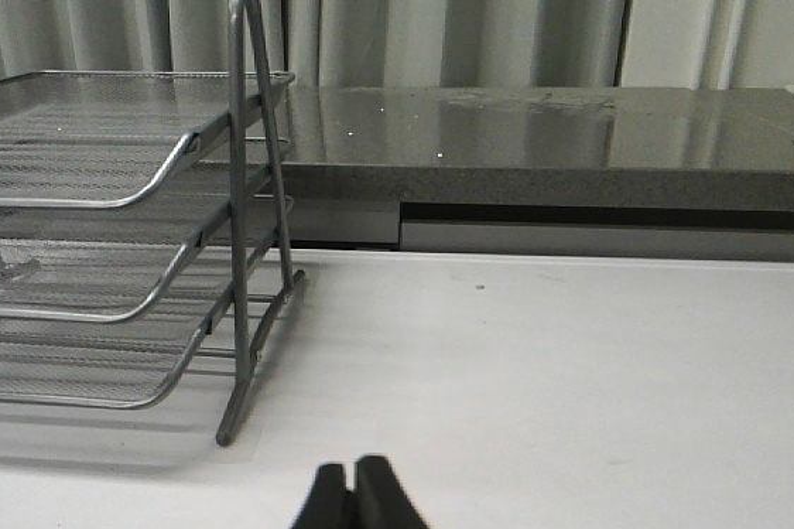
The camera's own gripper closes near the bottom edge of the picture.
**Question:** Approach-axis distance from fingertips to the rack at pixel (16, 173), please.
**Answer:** About 35.5 centimetres.

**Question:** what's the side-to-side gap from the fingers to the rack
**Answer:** Left by 21.7 centimetres.

